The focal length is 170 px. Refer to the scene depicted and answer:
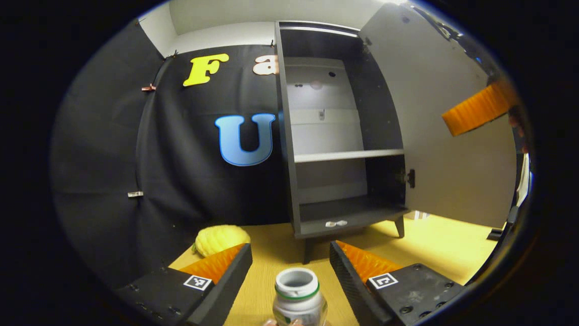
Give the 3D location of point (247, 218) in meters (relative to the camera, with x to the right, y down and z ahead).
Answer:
(-0.216, 0.325, 0.765)

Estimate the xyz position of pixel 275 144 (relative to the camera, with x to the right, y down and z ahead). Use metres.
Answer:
(-0.072, -0.110, 0.818)

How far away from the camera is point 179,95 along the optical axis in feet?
2.40

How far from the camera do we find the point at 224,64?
2.659 ft

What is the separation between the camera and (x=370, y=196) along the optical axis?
611 millimetres

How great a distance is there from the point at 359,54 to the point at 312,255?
929mm

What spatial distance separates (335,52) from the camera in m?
0.62

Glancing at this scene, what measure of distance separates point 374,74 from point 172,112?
3.348 feet

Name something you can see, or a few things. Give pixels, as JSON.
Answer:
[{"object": "wooden counter", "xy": [452, 242]}]

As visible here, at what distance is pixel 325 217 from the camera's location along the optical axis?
460mm

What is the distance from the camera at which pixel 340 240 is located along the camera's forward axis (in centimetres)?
51.0

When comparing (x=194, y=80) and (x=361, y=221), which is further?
(x=194, y=80)

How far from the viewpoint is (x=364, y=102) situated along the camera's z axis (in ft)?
2.02

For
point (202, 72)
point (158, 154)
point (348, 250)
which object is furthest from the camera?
point (202, 72)

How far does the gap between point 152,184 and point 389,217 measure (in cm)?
107.2

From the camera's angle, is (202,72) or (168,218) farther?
(202,72)

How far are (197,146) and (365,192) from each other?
86.8 centimetres

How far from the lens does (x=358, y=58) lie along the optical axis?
1.788 feet
